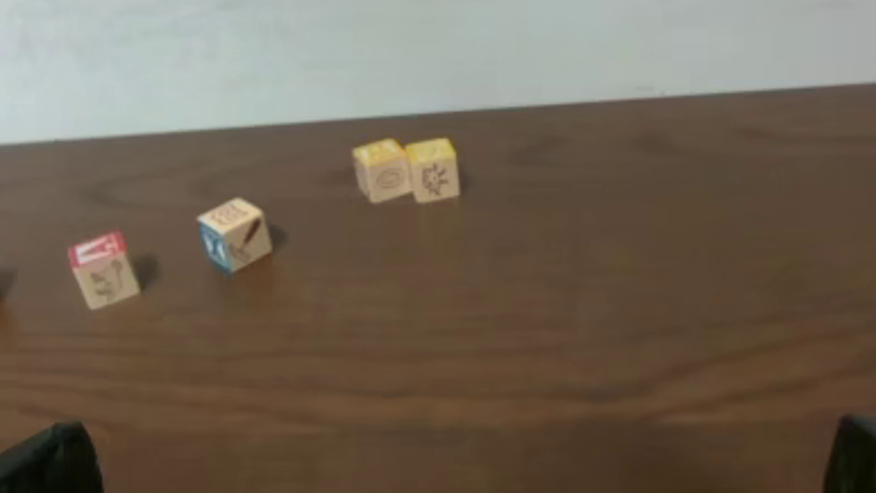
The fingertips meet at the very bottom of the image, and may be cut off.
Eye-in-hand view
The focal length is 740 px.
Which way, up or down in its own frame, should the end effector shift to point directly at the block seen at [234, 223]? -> down
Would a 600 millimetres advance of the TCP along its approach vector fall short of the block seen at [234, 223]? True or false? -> False
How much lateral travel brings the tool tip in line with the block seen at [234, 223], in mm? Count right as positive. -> -126
